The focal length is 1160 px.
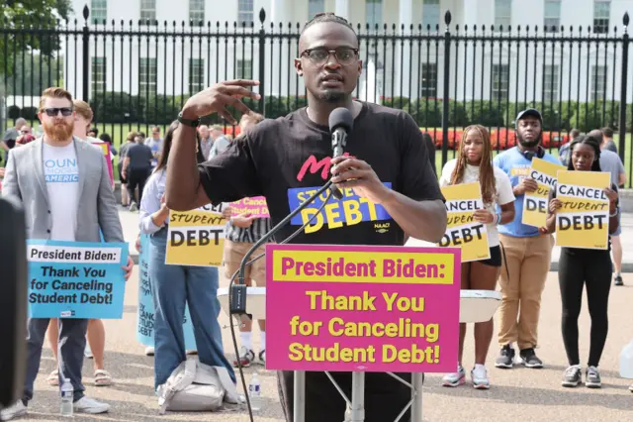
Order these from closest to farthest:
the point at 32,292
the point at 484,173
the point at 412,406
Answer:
the point at 412,406, the point at 32,292, the point at 484,173

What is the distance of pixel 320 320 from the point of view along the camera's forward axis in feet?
11.5

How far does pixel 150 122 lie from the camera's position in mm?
48656

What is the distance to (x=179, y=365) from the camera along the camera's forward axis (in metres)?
7.46

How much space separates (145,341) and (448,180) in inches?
102

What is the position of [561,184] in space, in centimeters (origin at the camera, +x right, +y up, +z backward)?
(185, 20, -877)

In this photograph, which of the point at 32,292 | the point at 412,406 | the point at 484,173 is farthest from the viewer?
the point at 484,173

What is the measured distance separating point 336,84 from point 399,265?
74 centimetres

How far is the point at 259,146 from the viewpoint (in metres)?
4.09

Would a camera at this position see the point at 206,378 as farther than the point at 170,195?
Yes

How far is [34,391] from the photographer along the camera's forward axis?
7.73 metres

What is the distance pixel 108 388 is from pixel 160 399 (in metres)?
0.79

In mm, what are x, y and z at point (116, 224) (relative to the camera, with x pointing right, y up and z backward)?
(-1278, -85, -7406)

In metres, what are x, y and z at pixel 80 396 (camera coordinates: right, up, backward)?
(-1.47, -1.16, -7.24)

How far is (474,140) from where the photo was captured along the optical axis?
836 centimetres

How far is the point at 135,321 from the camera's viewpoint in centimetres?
1060

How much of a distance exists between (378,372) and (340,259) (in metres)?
0.66

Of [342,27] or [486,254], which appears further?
[486,254]

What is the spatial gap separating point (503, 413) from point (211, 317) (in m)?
1.98

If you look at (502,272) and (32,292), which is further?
(502,272)

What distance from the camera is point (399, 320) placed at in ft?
11.5

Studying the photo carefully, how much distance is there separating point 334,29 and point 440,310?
106cm

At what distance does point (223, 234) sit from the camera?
27.1ft
